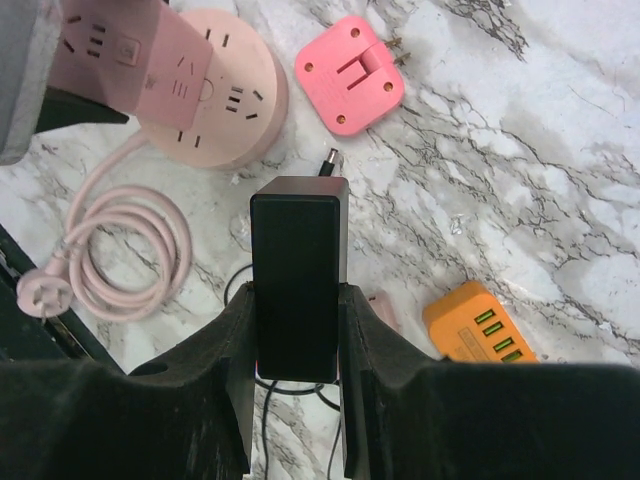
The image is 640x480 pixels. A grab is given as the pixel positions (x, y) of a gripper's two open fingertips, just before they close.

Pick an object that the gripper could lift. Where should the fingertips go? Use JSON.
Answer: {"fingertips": [[16, 310], [76, 268]]}

